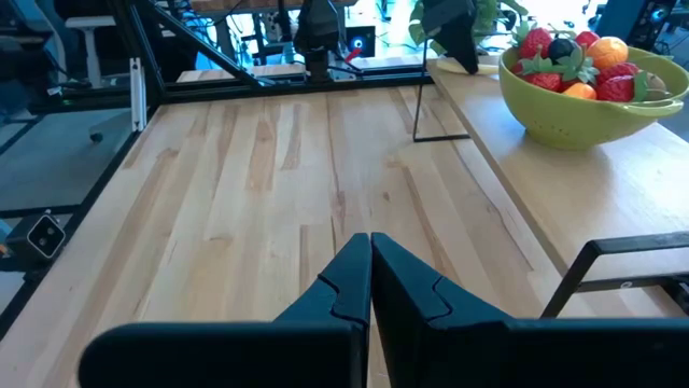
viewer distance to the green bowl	28.7 centimeters.
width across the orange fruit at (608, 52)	3.1 centimeters.
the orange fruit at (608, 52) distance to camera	28.9 centimeters.
